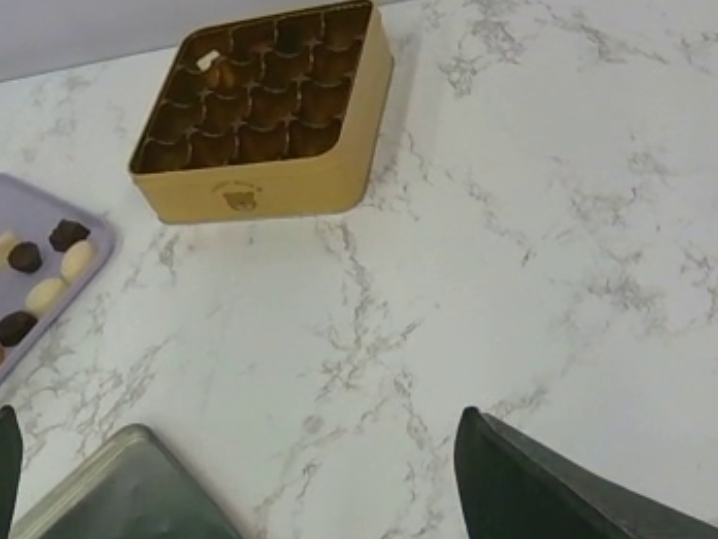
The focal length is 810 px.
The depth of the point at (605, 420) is 45.8 cm.
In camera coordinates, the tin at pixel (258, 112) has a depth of 63.2 cm.
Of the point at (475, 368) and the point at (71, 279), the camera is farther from the point at (71, 279).
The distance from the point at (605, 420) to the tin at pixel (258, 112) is 34.2 cm.
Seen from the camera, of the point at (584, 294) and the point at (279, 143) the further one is the point at (279, 143).
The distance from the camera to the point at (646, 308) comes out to 49.3 cm.
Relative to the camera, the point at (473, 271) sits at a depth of 54.5 cm.
